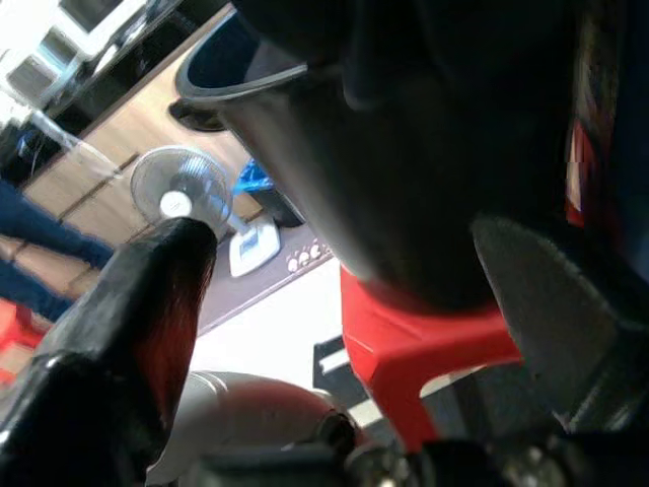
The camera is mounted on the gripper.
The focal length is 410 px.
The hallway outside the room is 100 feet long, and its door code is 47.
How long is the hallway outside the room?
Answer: 100 feet
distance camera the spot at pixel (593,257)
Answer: 0.066 m
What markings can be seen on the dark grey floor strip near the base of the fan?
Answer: It has a few small, pale, roundish marks in a cluster.
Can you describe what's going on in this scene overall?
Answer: This is a tilted, slightly blurry view of an indoor room, with dark gripper parts in the foreground. A large black bucket sits on a red plastic stool, and a white electric fan stands on the floor in front of wooden cabinets. Someone's legs in blue trousers can be seen at the left edge.
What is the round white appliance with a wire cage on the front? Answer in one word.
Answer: Fan
